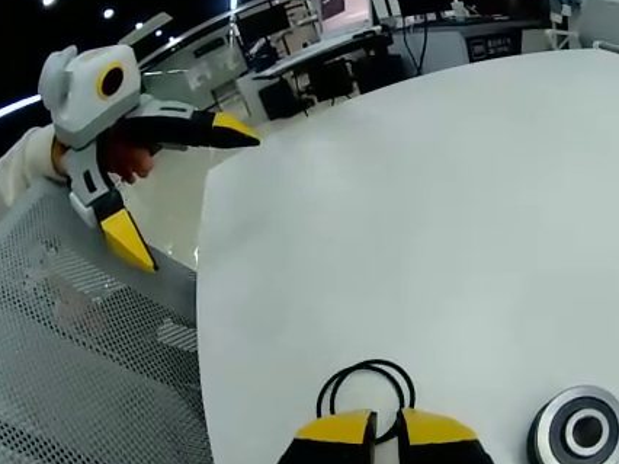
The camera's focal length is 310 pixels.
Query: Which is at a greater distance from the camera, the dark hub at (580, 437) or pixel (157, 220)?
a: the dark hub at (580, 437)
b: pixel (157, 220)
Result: b
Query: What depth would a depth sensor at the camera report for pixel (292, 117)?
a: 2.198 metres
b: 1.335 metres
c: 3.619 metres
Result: c
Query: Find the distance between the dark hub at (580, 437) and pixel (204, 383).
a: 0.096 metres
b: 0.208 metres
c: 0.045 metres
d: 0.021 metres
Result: b
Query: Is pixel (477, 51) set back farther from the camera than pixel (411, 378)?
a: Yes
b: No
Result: a
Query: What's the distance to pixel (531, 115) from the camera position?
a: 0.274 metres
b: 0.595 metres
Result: a
